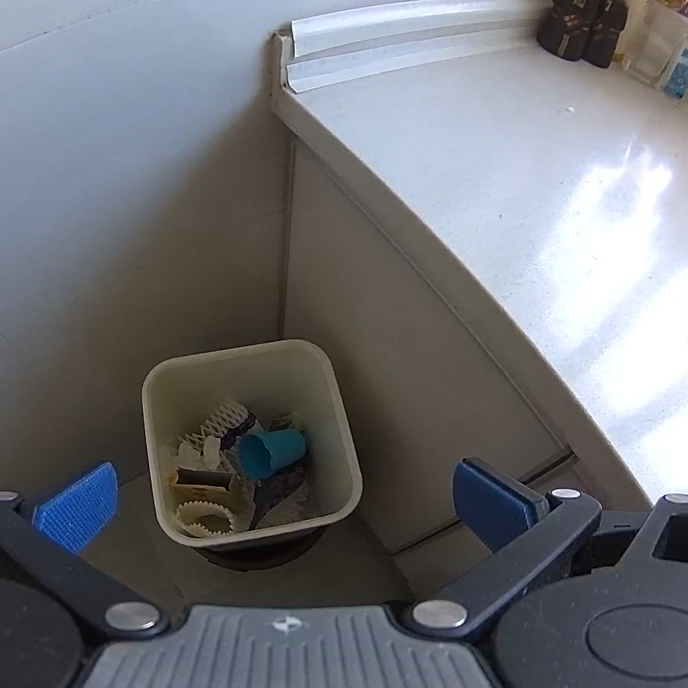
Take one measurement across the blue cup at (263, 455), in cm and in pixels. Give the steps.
True size ≈ 8.0 cm
Opposite edges: (239, 458), (305, 451)
Size in the image = √((305 - 239)² + (458 - 451)²) = 66 px
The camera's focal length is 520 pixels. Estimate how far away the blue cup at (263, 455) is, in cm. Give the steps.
Depth = focal length · true size / size in the image = 520 · 8.0 / 66 = 63.0 cm
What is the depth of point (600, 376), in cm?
28.4
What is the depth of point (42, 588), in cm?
6.3
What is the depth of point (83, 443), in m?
0.671
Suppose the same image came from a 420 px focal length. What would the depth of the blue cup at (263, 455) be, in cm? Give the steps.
Depth = focal length · true size / size in the image = 420 · 8.0 / 66 = 50.9 cm
